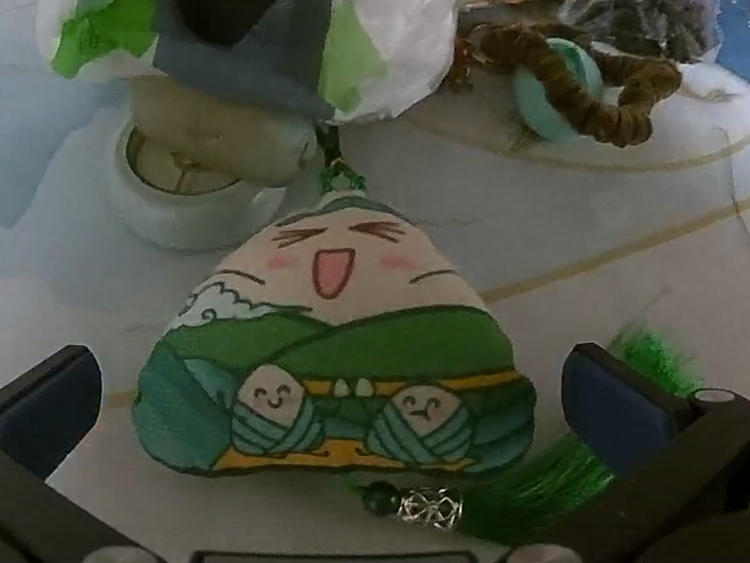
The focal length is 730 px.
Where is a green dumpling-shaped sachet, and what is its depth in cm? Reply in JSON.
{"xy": [342, 357], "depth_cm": 12.9}
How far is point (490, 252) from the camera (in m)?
0.206
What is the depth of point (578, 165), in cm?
23.2
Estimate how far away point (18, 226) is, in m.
0.202
